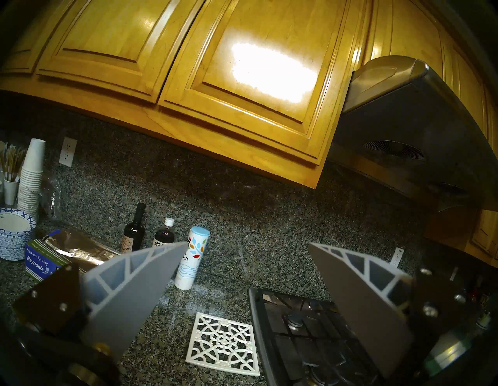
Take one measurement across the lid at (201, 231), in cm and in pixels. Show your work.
Physical size ≈ 6.5 cm
Edge pixels: (191, 228), (209, 234)
Apparent size = √((209 − 191)² + (234 − 228)²) = 19 px
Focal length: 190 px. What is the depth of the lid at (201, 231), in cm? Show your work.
Depth = focal length × physical size ÷ apparent size = 190 × 6.5 ÷ 19 = 65.0 cm
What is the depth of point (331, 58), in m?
0.432
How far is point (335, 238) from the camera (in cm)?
83.2
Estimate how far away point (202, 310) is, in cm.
55.3
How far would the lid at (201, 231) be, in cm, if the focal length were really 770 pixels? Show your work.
Depth = focal length × physical size ÷ apparent size = 770 × 6.5 ÷ 19 = 263.4 cm
